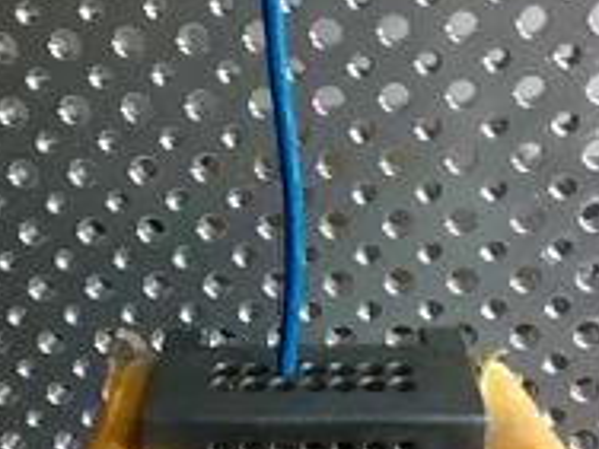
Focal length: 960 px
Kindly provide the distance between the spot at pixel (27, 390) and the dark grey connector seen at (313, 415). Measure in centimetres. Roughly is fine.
~25 cm
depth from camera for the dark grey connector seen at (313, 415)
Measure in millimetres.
~113 mm
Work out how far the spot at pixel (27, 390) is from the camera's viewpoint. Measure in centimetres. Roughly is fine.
~34 cm
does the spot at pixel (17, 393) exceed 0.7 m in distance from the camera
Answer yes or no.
No
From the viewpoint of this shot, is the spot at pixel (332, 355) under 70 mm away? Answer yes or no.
No
